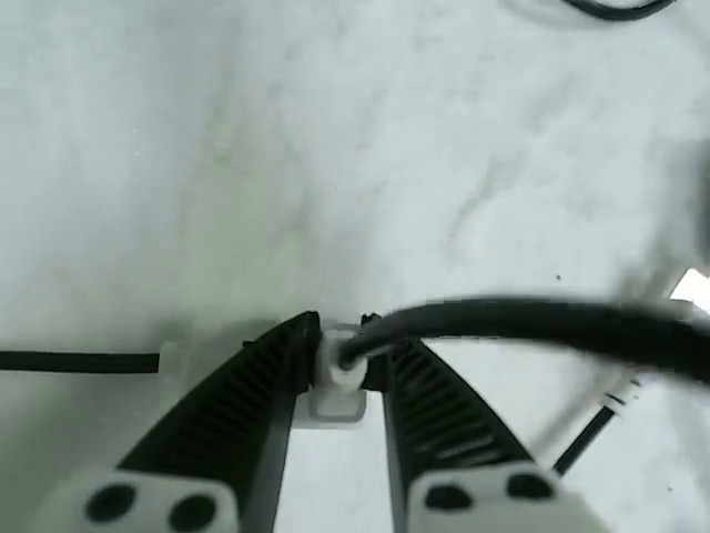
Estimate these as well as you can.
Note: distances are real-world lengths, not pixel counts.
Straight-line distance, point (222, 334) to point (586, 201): 123 mm.
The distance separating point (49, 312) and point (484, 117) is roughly 146 mm.
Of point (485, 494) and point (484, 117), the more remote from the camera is point (484, 117).
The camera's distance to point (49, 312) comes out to 145 mm.
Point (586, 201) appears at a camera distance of 165 mm.
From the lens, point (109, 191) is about 154 mm away.
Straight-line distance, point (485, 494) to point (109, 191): 134 mm.
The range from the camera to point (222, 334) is 148 mm.
